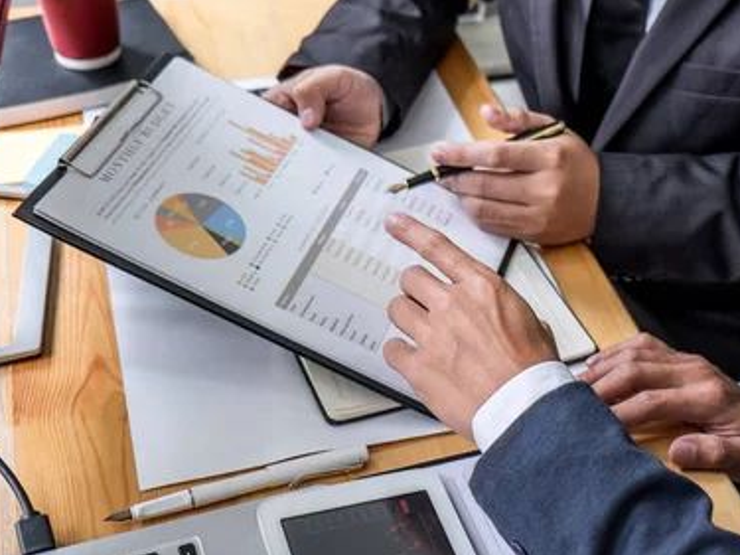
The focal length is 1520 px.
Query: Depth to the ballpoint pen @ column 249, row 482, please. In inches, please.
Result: 31.8 in
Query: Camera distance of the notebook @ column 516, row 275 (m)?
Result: 0.954 m
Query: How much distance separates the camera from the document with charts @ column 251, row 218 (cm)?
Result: 89.8 cm
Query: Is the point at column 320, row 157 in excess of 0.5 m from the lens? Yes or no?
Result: Yes
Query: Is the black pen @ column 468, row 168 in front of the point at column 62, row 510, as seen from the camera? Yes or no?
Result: No
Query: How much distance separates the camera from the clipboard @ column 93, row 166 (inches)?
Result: 34.3 in
